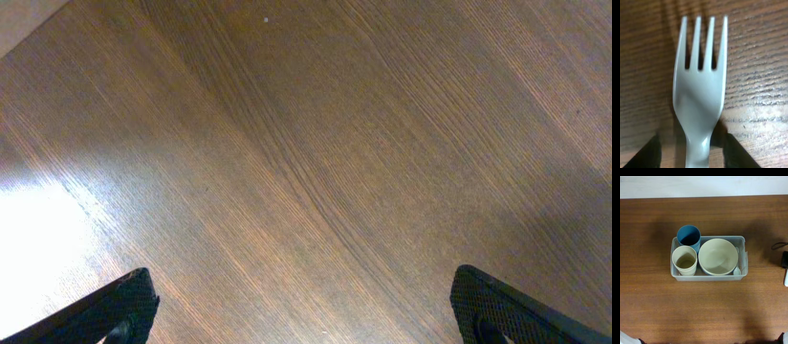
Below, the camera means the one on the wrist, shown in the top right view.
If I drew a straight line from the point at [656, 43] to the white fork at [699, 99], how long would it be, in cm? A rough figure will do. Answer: Approximately 3 cm.
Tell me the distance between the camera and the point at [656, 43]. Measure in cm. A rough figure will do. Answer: Approximately 8 cm.
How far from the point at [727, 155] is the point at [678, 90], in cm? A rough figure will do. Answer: Approximately 4 cm.
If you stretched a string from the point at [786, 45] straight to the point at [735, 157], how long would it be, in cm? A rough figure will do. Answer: Approximately 6 cm.
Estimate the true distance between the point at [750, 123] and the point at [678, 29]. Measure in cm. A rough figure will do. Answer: Approximately 7 cm.
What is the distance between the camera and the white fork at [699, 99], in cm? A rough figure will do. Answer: Approximately 9 cm.
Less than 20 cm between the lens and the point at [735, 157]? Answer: Yes.
